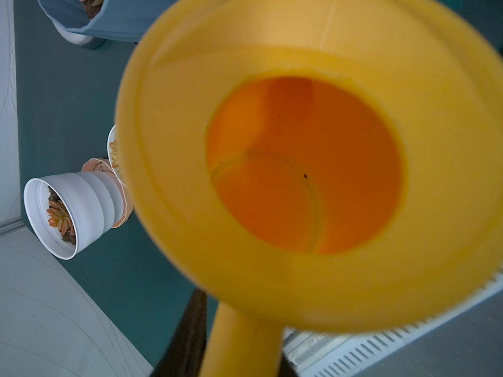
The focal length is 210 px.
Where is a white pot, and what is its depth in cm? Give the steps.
Pixel: (88, 191)
Edge pixels: (69, 172), (81, 250)
Span in pixels = √((81 − 69)² + (250 − 172)²) = 79 px
Actual span ≈ 11.4 cm
Distance = focal length × actual span ÷ span in pixels = 210 × 11.4 ÷ 79 = 30.3 cm
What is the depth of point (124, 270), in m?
0.492
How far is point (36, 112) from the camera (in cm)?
48.8
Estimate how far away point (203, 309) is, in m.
0.079
